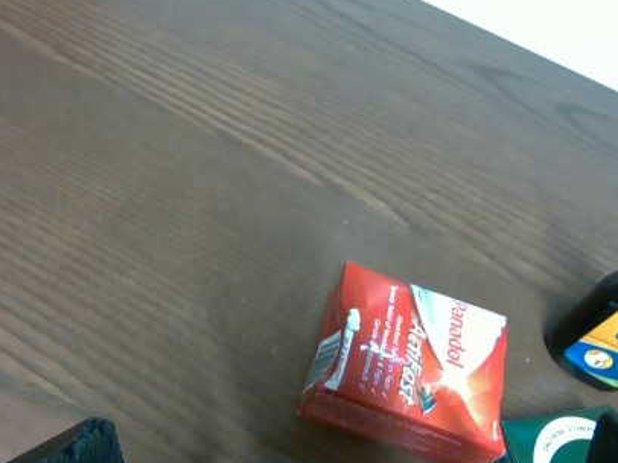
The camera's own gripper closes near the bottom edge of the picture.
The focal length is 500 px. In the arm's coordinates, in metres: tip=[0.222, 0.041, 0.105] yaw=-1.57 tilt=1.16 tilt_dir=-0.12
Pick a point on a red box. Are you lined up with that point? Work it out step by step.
Red box: pixel (408, 366)
Where the gripper would land, going straight down: below the picture
Error right in the picture ~ 0.054 m
Error up in the picture ~ 0.068 m
Picture right, in the arm's axes = (cos(yaw), sin(yaw)) = (cos(-1.57), sin(-1.57)) = (0.001, -1.000)
Picture up, in the arm's axes = (-sin(yaw), cos(yaw)) = (1.000, 0.001)
Move = error right * picture right + error up * picture up = 0.054 * (0.001, -1.000) + 0.068 * (1.000, 0.001) = (0.068, -0.054) m
New position = tip + move = (0.222, 0.041) + (0.068, -0.054) = (0.290, -0.013) m
Length of the move = sqrt(0.068**2 + (-0.054)**2) = 0.087 m
Lined up (within 0.02 m)? 0.087 >= 0.02, so no
